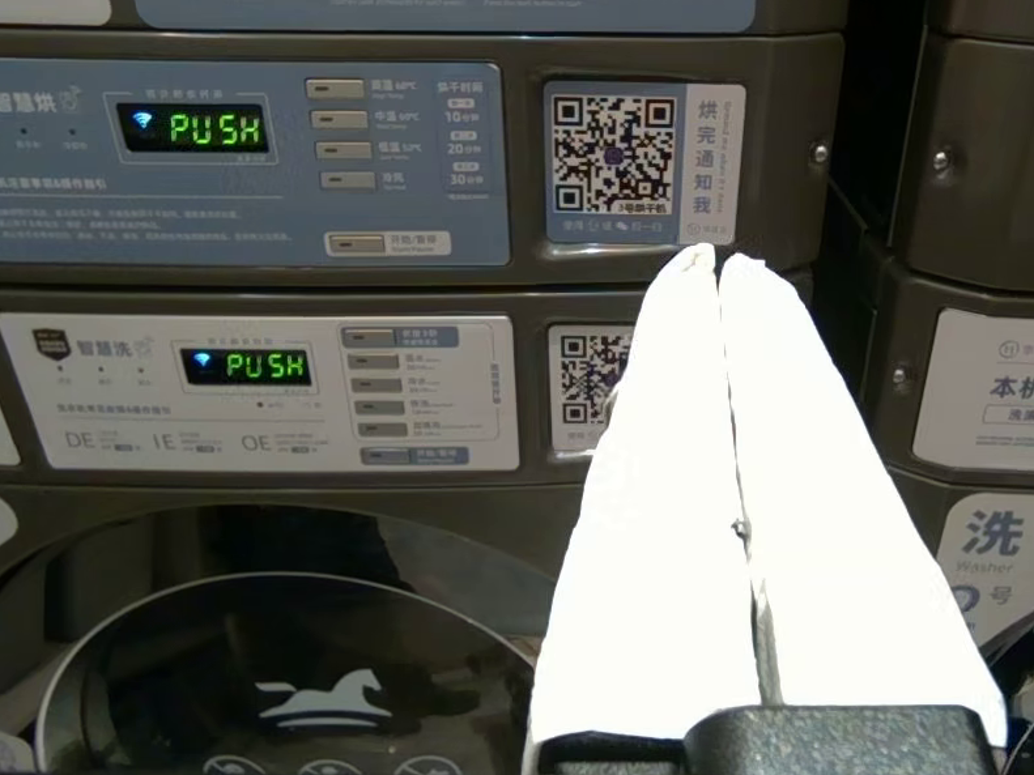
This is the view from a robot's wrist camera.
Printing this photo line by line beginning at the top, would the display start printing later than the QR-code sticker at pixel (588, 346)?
no
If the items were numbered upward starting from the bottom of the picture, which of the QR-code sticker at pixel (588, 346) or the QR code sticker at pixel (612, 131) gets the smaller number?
the QR-code sticker
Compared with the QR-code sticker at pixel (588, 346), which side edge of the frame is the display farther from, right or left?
right
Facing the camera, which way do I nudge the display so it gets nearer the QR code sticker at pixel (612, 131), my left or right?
left
